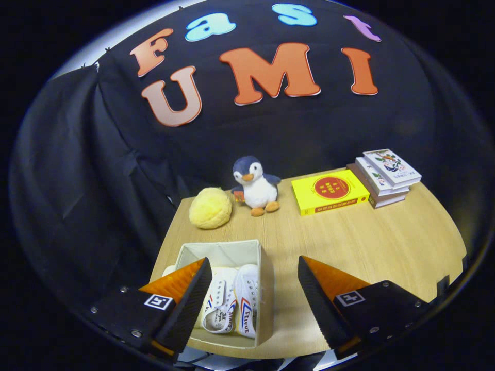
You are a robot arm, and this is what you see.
Determine the 3D coordinates of the yellow book in the camera frame, defined as x right, y down, z forward, and express them in inches.
(10.5, 0.0, 21.6)
Give three numbers, x, y, z, in inches: the position of the penguin plush relative to the camera, with axes x right, y down, z forward.
(0.4, -0.9, 22.3)
x, y, z in inches of the yellow fluffy ball relative to the camera (x right, y down, z forward)?
(-5.6, 2.3, 21.6)
